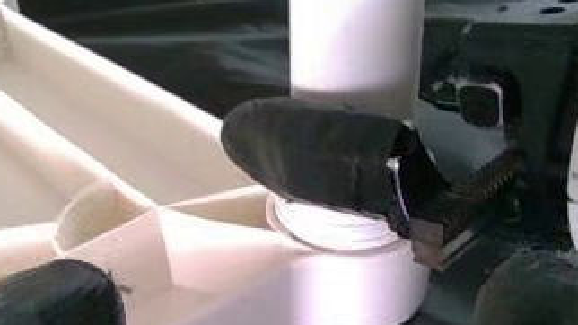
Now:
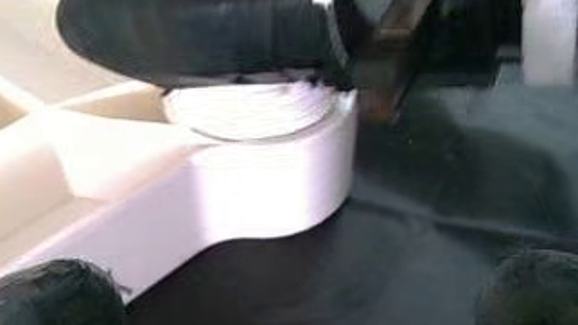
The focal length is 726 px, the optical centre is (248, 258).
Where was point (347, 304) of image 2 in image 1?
out of view
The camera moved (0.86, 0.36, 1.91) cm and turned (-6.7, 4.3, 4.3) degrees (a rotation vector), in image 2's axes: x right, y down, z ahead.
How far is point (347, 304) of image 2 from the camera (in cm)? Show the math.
Match in image 1: out of view, so can't triangulate
Estimated depth ~ 19.7 cm
